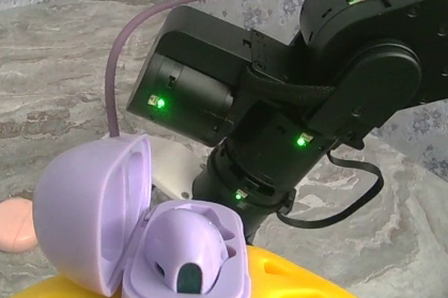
which way does the lilac earbud need to move to get to the lilac charging case located at <93, 217>? left or right?
left
To end up at the lilac charging case located at <93, 217>, should the pink disc be nudged left or right?
right
Toward which side of the frame must the case lid be moved to get to the lilac earbud? Say left or right.
right
In camera depth, does carrying the lilac earbud to the pink disc take it farther from the lens or closer to the lens?
farther
For the case lid to reach the pink disc, which depth direction relative to the camera is needed: farther or closer?
farther
